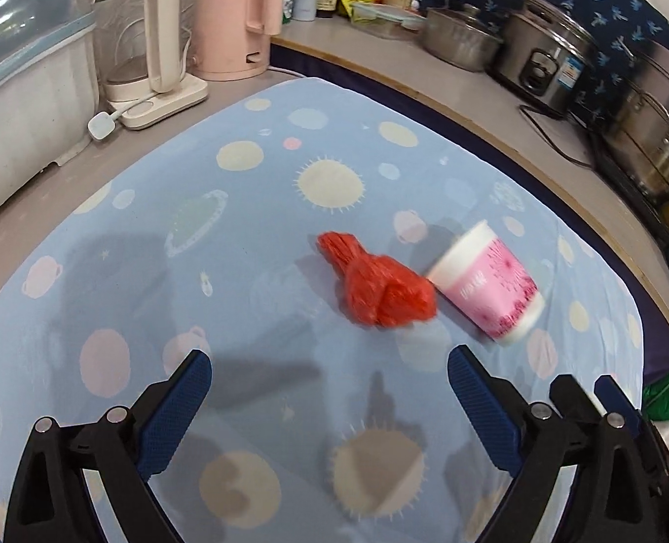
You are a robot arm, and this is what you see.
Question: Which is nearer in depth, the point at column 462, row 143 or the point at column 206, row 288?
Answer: point at column 206, row 288

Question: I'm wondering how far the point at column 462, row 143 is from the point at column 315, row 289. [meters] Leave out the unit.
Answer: 0.33

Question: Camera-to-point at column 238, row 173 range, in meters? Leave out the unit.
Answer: 0.26

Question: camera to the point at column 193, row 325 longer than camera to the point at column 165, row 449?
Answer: Yes

